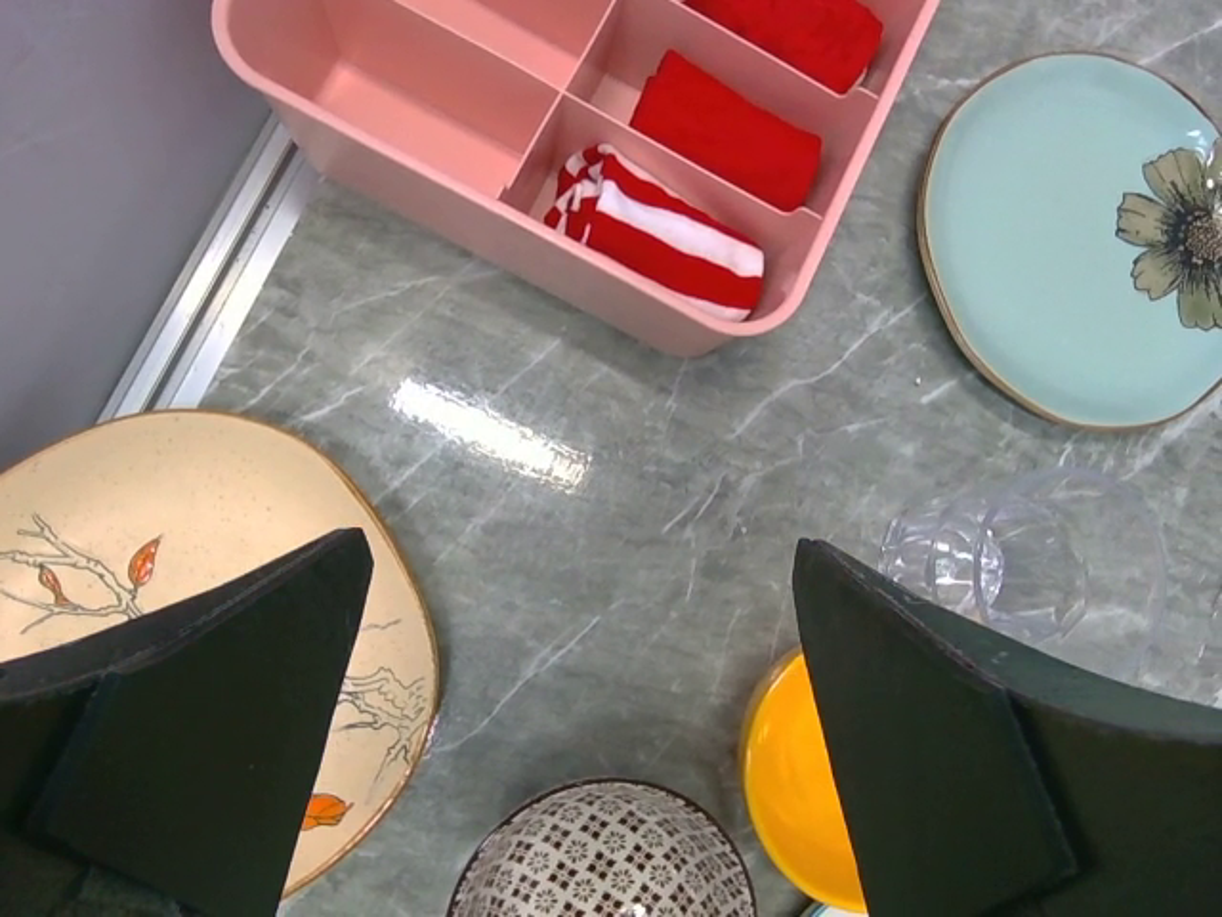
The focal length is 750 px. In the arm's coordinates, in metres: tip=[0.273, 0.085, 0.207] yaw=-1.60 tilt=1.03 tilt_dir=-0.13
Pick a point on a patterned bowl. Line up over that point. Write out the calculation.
Patterned bowl: at (592, 831)
Where the gripper would land: (524, 561)
Offset right in the picture ≈ 0.028 m
Offset up in the picture ≈ -0.105 m
Picture right, in the arm's axes = (cos(yaw), sin(yaw)) = (cos(-1.60), sin(-1.60)) = (-0.029, -1.000)
Picture up, in the arm's axes = (-sin(yaw), cos(yaw)) = (1.000, -0.029)
Move = offset right × picture right + offset up × picture up = 0.028 × (-0.029, -1.000) + (-0.105) × (1.000, -0.029) = (-0.106, -0.025) m
Target = tip + move = (0.273, 0.085) + (-0.106, -0.025) = (0.167, 0.060) m
Length of the move = √((-0.106)² + (-0.025)²) = 0.109 m
Lined up already (within 0.02 m)? 0.109 ≥ 0.02, so no
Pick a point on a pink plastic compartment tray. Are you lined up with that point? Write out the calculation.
Pink plastic compartment tray: at (447, 109)
Where the gripper would land: (524, 561)
Offset right in the picture ≈ -0.042 m
Offset up in the picture ≈ 0.207 m
Picture right, in the arm's axes = (cos(yaw), sin(yaw)) = (cos(-1.60), sin(-1.60)) = (-0.029, -1.000)
Picture up, in the arm's axes = (-sin(yaw), cos(yaw)) = (1.000, -0.029)
Move = offset right × picture right + offset up × picture up = -0.042 × (-0.029, -1.000) + 0.207 × (1.000, -0.029) = (0.208, 0.036) m
Target = tip + move = (0.273, 0.085) + (0.208, 0.036) = (0.481, 0.121) m
Length of the move = √(0.208² + 0.036²) = 0.211 m
Lined up (within 0.02 m)? 0.211 ≥ 0.02, so no
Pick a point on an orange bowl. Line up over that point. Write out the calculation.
Orange bowl: at (787, 768)
Where the gripper would land: (524, 561)
Offset right in the picture ≈ 0.113 m
Offset up in the picture ≈ -0.086 m
Picture right, in the arm's axes = (cos(yaw), sin(yaw)) = (cos(-1.60), sin(-1.60)) = (-0.029, -1.000)
Picture up, in the arm's axes = (-sin(yaw), cos(yaw)) = (1.000, -0.029)
Move = offset right × picture right + offset up × picture up = 0.113 × (-0.029, -1.000) + (-0.086) × (1.000, -0.029) = (-0.089, -0.111) m
Target = tip + move = (0.273, 0.085) + (-0.089, -0.111) = (0.184, -0.026) m
Length of the move = √((-0.089)² + (-0.111)²) = 0.142 m
Lined up already (within 0.02 m)? 0.142 ≥ 0.02, so no
